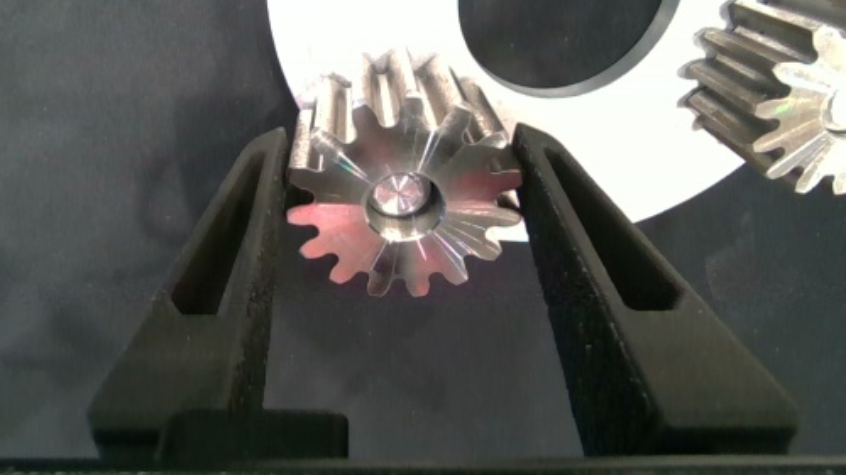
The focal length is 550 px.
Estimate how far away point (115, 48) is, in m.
0.139
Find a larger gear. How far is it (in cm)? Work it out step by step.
Pixel: (405, 169)
Opposite edges: (289, 169), (519, 178)
Size in the image = √((519 - 289)² + (178 - 169)²) = 230 px
Actual size ≈ 4.6 cm
Distance = focal length · actual size / size in the image = 550 · 4.6 / 230 = 11.0 cm
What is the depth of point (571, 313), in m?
0.089
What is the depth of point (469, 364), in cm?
19.0
